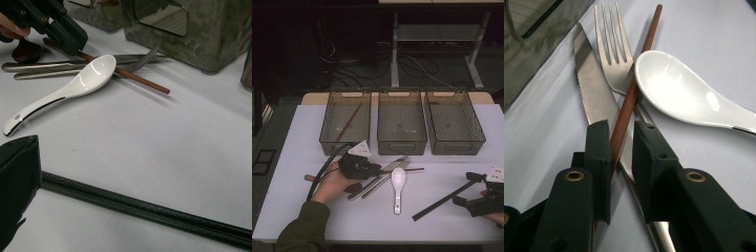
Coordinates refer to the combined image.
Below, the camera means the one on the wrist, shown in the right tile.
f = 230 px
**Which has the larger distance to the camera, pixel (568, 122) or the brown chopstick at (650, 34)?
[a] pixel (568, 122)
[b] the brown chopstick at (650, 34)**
[b] the brown chopstick at (650, 34)

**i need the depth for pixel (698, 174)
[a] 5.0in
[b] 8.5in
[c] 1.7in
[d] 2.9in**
[d] 2.9in

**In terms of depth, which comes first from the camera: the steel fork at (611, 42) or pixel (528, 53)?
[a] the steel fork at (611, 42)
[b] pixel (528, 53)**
[b] pixel (528, 53)

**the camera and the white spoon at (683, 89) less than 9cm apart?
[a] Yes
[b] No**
[b] No

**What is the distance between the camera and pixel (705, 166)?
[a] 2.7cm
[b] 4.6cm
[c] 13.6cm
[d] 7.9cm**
[c] 13.6cm

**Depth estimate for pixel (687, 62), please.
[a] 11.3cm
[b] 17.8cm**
[b] 17.8cm

